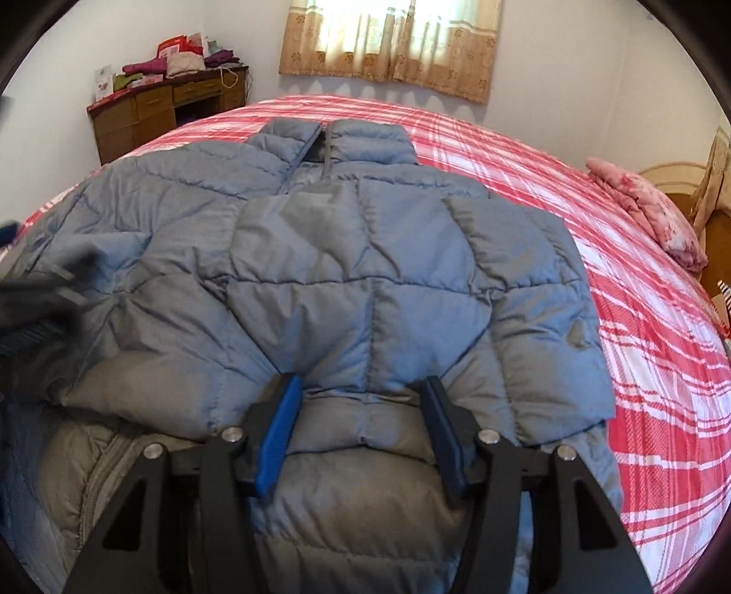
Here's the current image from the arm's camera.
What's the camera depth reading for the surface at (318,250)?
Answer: around 5.2 inches
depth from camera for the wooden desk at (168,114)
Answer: around 42.8 inches
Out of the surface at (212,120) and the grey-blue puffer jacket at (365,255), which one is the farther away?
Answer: the surface at (212,120)
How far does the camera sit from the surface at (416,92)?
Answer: around 59.0 inches
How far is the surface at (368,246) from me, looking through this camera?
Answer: around 5.3 inches
